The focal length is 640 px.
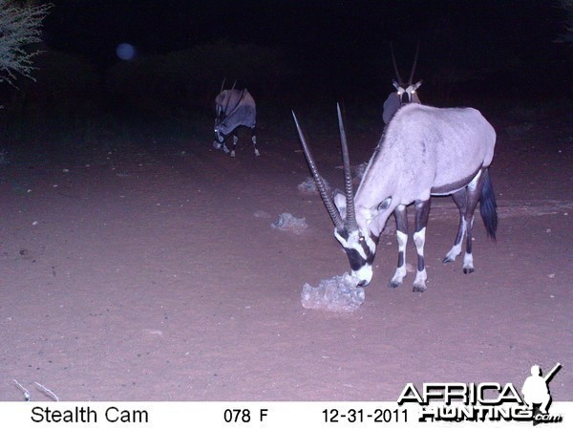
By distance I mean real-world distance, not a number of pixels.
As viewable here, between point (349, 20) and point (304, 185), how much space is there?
117 ft

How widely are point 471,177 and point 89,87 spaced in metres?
30.9

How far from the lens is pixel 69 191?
1059 cm

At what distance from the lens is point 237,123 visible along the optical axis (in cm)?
1562

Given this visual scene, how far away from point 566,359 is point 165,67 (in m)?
36.3

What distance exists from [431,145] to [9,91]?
23126mm

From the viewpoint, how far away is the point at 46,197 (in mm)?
10172

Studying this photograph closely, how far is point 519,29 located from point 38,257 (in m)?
36.3

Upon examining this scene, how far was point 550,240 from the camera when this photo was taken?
7984mm

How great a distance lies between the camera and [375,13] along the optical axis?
42031mm

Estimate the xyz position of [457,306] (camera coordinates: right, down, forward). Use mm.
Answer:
(1633, 869, 6062)

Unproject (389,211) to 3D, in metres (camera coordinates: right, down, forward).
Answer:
(1.02, -0.03, 6.34)

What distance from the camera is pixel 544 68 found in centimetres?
3300

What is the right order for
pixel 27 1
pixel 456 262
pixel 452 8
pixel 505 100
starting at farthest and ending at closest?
pixel 452 8 > pixel 505 100 > pixel 27 1 > pixel 456 262

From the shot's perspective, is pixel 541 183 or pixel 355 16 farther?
pixel 355 16

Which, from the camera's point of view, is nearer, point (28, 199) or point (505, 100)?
point (28, 199)

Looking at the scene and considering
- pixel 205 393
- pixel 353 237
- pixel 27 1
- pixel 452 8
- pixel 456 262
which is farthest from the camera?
pixel 452 8

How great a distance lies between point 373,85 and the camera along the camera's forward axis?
3309cm

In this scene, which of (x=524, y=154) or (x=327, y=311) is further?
(x=524, y=154)

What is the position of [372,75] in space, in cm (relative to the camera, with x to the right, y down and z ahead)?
(494, -795, 3641)

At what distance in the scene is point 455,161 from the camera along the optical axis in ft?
22.7

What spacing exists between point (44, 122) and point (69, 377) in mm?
15854

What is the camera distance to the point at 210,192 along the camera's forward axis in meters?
10.8
